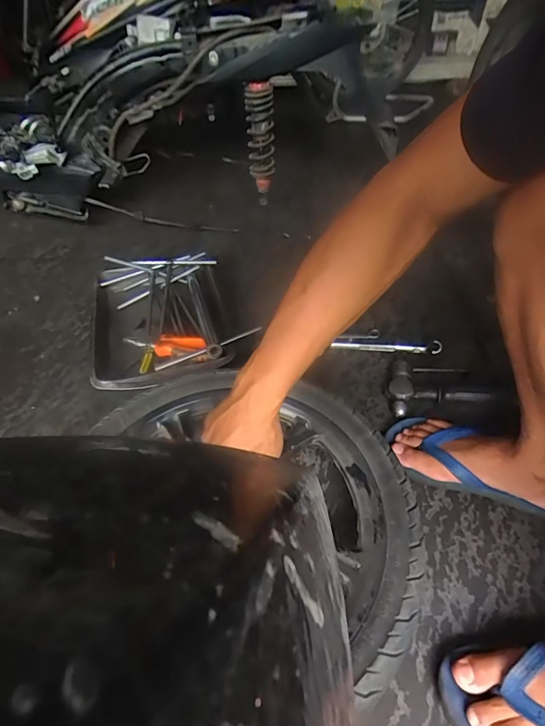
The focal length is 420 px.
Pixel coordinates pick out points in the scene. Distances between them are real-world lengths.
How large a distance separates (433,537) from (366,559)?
0.129m

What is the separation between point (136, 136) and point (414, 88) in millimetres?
1097

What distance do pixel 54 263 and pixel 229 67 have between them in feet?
1.923

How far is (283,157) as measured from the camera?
1415 mm

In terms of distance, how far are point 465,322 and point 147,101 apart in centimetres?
78.3

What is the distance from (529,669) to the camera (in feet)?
1.311

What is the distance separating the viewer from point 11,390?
2.383 feet

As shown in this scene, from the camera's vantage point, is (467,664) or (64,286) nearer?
(467,664)

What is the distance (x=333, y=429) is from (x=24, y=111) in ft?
4.252

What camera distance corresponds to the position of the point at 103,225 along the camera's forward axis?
1.065 m

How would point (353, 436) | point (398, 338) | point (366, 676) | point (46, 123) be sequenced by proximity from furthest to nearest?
point (46, 123), point (398, 338), point (353, 436), point (366, 676)

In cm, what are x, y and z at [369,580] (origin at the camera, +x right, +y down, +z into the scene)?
(10.3, 23.1, 44.1)

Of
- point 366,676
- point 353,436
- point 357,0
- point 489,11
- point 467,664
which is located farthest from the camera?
point 489,11

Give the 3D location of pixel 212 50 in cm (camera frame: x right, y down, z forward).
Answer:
(-11.4, -59.2, 78.8)

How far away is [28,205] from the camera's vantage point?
1.050m

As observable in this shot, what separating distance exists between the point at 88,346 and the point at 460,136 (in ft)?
2.305

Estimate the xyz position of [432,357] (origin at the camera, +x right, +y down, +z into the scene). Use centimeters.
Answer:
(28.3, -1.0, 73.5)

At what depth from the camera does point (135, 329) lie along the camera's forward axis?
0.803 m

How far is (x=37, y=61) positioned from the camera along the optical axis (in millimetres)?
1254

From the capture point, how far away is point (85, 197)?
3.330 ft

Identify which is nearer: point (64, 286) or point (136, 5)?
point (64, 286)

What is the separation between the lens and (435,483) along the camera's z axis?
0.582m

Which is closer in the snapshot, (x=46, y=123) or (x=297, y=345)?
(x=297, y=345)
